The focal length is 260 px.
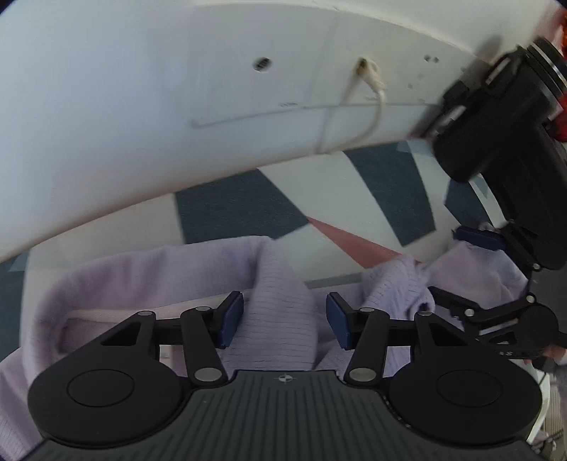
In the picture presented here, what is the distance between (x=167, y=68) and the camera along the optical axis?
10.9 centimetres

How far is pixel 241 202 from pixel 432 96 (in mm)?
228

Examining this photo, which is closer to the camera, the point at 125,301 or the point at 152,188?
the point at 125,301

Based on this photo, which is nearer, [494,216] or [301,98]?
[301,98]

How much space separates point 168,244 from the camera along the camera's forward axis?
0.557 ft

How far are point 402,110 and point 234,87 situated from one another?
0.591 feet

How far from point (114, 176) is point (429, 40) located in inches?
10.49

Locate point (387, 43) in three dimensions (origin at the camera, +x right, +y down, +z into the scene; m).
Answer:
(0.074, -0.138, 0.145)

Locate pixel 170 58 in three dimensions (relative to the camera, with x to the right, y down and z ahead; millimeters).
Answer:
(-59, -90, 104)

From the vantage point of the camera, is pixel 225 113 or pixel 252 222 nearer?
pixel 225 113

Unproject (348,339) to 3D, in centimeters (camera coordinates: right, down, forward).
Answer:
(2.5, 4.1, 9.6)

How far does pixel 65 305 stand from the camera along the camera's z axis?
129 millimetres

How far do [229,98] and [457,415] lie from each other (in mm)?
181

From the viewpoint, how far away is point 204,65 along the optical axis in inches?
4.66

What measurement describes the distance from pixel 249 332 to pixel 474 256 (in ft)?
0.677

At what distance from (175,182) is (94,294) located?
0.348ft

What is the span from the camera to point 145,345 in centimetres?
6.9

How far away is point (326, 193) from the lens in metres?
0.230

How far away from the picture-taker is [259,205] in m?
0.208

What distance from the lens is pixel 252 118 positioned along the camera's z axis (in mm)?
172

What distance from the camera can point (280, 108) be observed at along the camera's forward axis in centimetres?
17.4

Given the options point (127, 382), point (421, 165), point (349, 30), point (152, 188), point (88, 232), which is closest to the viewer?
point (127, 382)

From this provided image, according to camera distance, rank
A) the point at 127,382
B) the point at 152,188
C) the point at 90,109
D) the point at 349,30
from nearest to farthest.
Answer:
the point at 127,382 → the point at 90,109 → the point at 349,30 → the point at 152,188
